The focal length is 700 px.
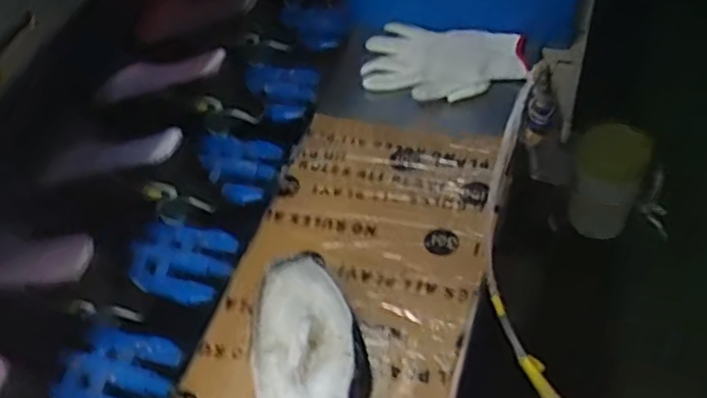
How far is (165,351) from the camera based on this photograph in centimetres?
68.6

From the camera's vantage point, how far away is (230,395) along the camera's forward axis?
1.985ft

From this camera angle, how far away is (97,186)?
2.449 ft

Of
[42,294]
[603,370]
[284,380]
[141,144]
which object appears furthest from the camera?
[603,370]

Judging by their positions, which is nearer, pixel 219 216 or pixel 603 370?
pixel 219 216

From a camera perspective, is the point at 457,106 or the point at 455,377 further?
the point at 457,106

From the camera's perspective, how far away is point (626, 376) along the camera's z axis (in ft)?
3.38

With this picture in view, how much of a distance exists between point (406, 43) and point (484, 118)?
143 mm

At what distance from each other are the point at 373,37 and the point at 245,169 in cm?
23.3

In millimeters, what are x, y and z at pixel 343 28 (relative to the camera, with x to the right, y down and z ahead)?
(-16, -249, 1019)

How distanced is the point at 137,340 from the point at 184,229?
0.495 ft

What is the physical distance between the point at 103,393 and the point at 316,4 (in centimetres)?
61.7

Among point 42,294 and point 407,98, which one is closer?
point 42,294

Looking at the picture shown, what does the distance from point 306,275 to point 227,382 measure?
0.391 feet

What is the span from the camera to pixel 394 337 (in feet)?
2.07

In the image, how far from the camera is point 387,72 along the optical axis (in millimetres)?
852

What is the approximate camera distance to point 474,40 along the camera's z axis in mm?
858

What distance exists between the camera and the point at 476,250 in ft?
2.23

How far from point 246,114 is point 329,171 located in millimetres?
148

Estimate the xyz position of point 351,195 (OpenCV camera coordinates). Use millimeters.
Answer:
(-2, -4, 742)

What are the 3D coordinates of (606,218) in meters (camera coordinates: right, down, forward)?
(0.288, 0.022, 0.824)

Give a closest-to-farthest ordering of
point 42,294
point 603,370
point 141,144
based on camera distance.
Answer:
1. point 42,294
2. point 141,144
3. point 603,370

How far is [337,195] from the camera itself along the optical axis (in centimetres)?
74.5
